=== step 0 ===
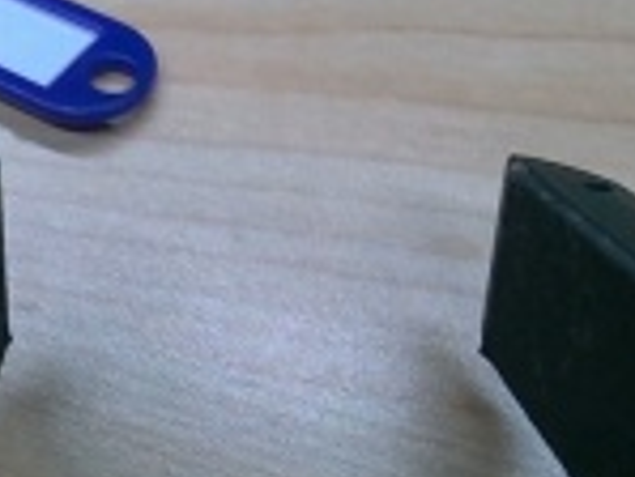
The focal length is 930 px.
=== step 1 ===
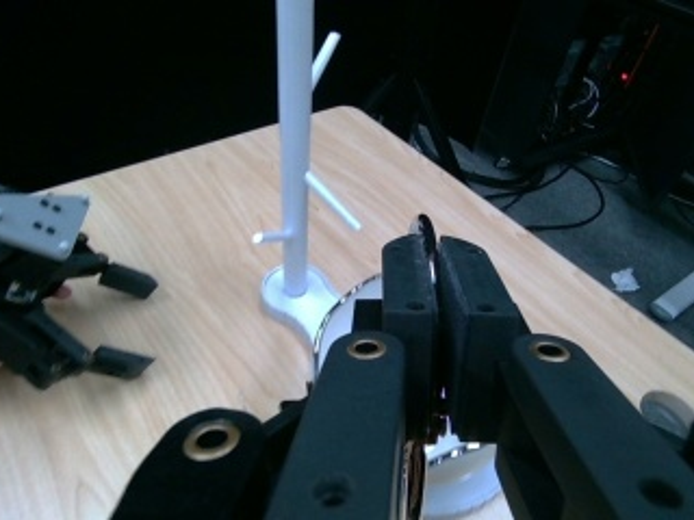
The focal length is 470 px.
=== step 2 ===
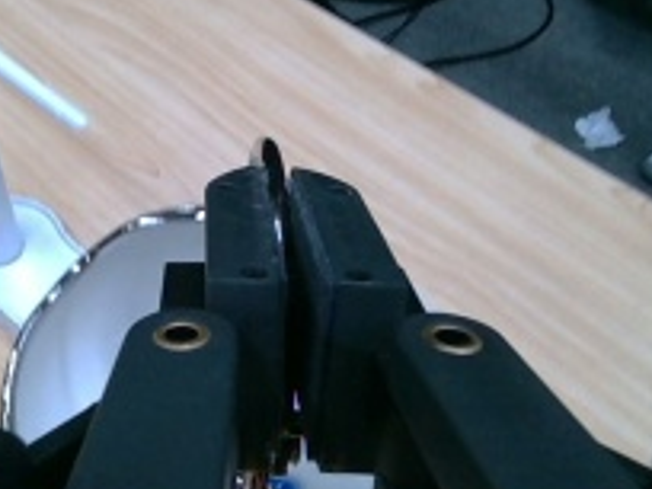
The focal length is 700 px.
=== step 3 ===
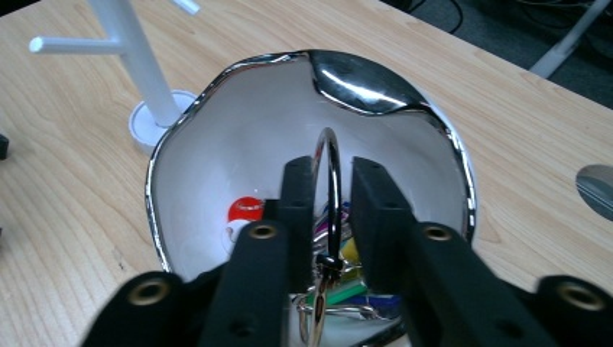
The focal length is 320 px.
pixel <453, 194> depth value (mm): 113
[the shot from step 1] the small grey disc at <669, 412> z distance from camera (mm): 371
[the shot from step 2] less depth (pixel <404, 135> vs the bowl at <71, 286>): bowl at <71, 286>
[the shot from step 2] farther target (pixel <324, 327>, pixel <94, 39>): pixel <94, 39>
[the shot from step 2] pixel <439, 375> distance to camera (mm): 69
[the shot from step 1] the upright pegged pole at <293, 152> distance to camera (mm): 316
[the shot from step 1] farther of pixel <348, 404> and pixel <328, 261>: pixel <328, 261>
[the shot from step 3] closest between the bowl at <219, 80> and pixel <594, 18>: bowl at <219, 80>
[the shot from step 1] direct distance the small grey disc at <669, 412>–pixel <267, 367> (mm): 336
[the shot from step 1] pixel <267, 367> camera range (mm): 382
